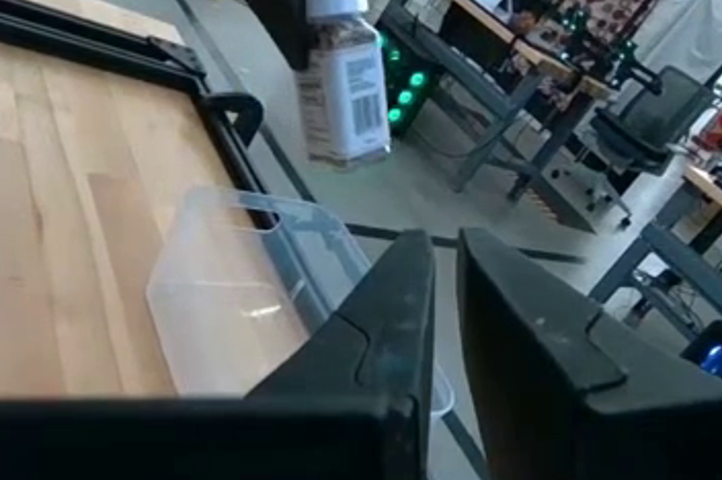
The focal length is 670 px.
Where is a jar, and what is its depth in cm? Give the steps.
Pixel: (339, 78)
Edge pixels: (299, 81), (384, 72)
Size in the image = √((384 − 299)² + (81 − 72)²) = 85 px
Real size ≈ 5.3 cm
Depth = focal length × real size ÷ size in the image = 670 × 5.3 ÷ 85 = 41.8 cm
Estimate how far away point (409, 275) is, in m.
0.087
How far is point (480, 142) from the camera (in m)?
3.555
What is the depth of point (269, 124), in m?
2.943
